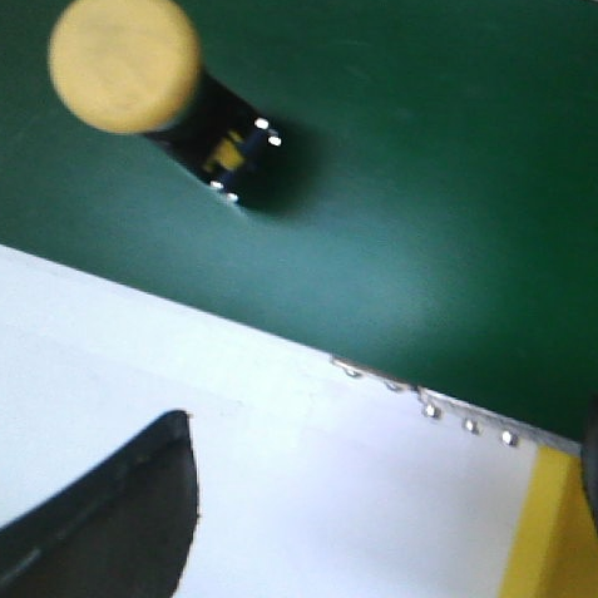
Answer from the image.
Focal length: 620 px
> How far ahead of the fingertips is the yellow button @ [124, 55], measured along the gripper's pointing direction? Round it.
roughly 5 centimeters
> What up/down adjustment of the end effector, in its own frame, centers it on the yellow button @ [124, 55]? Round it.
up 7 centimeters
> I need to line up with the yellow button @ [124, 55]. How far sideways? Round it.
left 6 centimeters
